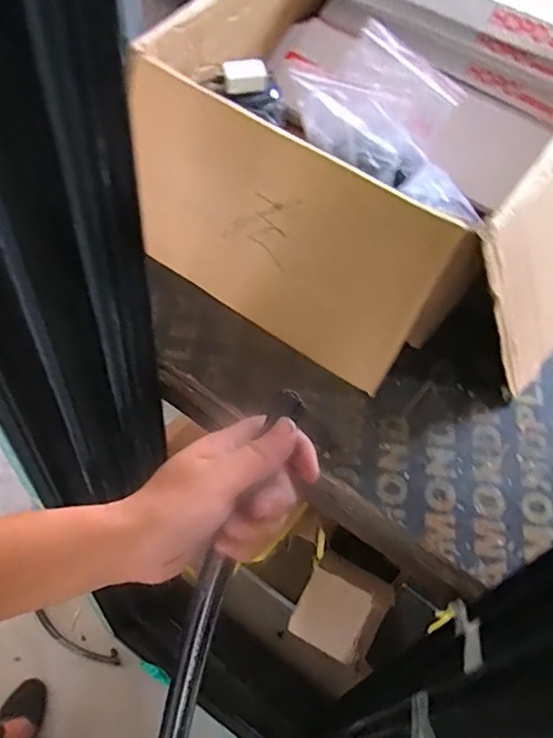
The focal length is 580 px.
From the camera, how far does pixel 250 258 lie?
0.687m

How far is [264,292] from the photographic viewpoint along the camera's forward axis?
69.1 cm

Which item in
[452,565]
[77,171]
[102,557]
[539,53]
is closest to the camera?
[102,557]

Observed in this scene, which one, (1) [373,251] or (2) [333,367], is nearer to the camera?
(1) [373,251]

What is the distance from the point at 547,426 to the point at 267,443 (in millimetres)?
474

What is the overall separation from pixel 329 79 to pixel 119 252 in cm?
37.3

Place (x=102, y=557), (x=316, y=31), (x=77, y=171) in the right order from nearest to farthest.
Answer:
(x=102, y=557), (x=77, y=171), (x=316, y=31)

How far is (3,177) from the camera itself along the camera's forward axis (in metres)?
0.432

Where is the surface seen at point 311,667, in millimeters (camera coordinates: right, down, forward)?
(79, 668, 1239)

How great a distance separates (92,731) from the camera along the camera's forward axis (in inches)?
46.13

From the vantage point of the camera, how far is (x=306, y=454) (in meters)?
0.357

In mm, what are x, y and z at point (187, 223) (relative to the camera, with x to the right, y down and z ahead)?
(-104, -166, 709)

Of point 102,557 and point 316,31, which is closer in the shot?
point 102,557

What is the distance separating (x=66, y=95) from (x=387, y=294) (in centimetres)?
35.0

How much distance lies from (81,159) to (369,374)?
14.54 inches

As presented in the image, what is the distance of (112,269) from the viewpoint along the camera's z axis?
0.536 m

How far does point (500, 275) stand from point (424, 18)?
49.7 cm

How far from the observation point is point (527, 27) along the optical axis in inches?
32.30

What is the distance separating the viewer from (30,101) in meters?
0.406

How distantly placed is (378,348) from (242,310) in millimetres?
170

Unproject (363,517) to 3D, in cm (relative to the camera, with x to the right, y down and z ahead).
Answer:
(9.6, 16.5, 63.0)

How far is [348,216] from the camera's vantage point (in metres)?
0.616

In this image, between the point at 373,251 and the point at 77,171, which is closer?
the point at 77,171
